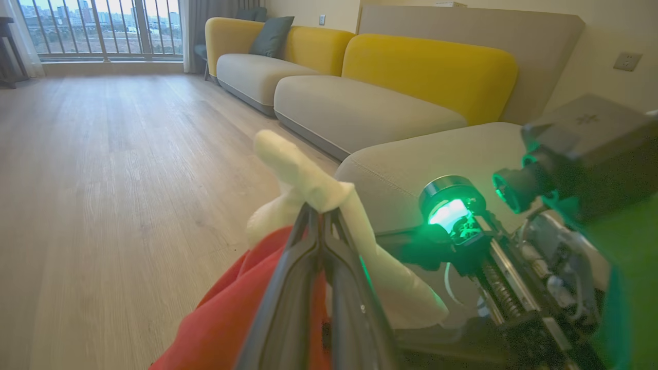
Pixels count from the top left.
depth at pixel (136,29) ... 306cm
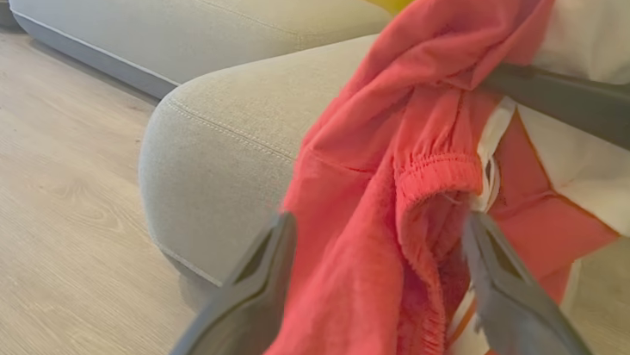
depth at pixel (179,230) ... 61cm
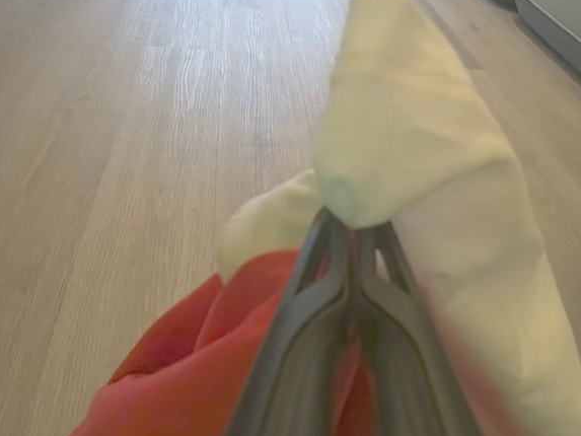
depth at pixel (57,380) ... 63cm
